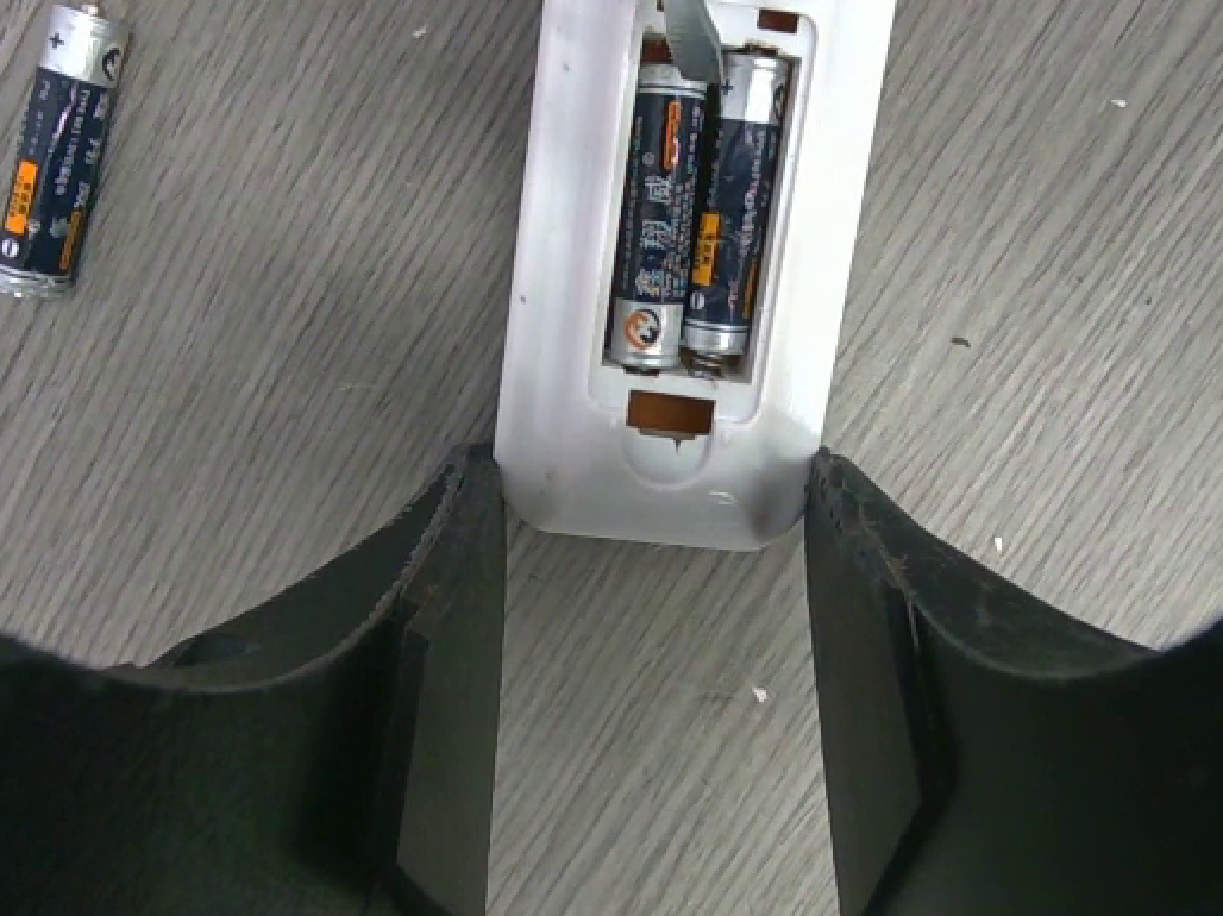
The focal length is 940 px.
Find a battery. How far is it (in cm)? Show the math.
Pixel: (65, 127)
Edges: (26, 296), (94, 6)
Apparent span = √((94 - 26)² + (296 - 6)²) = 298 px
Real span ≈ 4.2 cm
Depth = focal length × real span / apparent span = 940 × 4.2 / 298 = 13.2 cm
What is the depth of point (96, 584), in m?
0.150
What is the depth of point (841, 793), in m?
0.112
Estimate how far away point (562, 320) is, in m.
0.132
